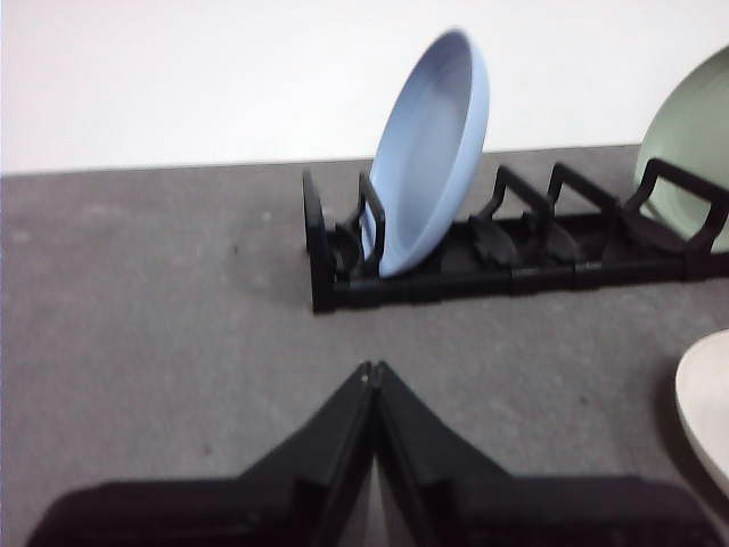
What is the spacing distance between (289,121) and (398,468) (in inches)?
27.46

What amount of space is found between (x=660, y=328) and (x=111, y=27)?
686 millimetres

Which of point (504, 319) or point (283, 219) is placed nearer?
point (504, 319)

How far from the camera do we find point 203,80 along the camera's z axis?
0.686 m

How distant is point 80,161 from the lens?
27.89 inches

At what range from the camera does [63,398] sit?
317 millimetres

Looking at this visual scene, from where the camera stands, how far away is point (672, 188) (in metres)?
0.520

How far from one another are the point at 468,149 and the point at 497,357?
0.141 metres

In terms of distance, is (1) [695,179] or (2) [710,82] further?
(2) [710,82]

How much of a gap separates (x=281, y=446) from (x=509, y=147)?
78.7 centimetres

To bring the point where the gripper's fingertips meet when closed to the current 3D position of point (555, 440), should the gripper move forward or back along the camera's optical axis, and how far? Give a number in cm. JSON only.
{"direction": "forward", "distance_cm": 16.9}

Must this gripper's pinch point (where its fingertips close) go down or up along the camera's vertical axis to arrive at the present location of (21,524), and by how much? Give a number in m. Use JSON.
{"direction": "down", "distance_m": 0.089}

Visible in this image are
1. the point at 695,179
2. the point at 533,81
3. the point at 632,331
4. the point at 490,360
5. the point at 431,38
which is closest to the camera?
the point at 490,360

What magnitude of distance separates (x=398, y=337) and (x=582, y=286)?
0.559 feet

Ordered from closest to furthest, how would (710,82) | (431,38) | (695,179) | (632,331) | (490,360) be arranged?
(490,360), (632,331), (695,179), (710,82), (431,38)

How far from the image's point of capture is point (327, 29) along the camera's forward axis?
0.680 metres

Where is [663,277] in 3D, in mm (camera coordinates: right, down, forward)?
(247, 3, 443)

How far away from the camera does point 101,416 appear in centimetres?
30.4

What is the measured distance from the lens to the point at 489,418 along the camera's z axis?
12.05 inches

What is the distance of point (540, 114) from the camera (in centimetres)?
78.8

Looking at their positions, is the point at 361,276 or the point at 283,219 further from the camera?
the point at 283,219

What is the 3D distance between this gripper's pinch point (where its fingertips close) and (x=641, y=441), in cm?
23.5

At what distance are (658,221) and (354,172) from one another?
0.369 metres

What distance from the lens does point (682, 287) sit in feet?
1.436

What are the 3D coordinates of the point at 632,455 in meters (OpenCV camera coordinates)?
(0.142, 0.099, 0.284)

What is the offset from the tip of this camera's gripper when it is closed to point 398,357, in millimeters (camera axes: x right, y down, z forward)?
(16, 27, 231)

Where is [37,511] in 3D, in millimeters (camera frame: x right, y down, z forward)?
(-162, 114, 249)
